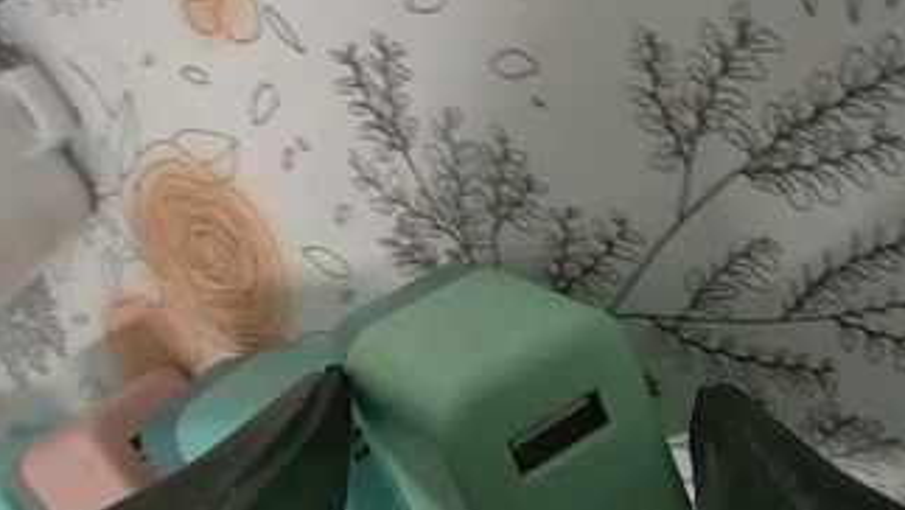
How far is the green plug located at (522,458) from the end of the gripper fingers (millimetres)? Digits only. 23
